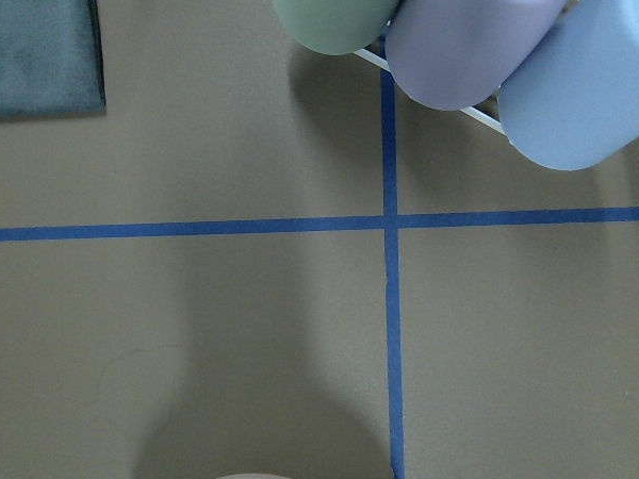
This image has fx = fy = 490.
> how far apart the surface at 313,101 and the surface at 307,327
It comes to 17.0 centimeters.
> how far apart the surface at 186,405 and the surface at 343,344
It comes to 13.0 centimeters.
> how far apart the surface at 284,47 and the surface at 36,287
It comes to 26.9 centimeters.
> How far away does the surface at 490,433 sit from the point where this was shot?
It's roughly 36.2 centimeters from the lens.
> Estimate how far from the lens the surface at 343,344 is.
Approximately 36.9 centimeters.
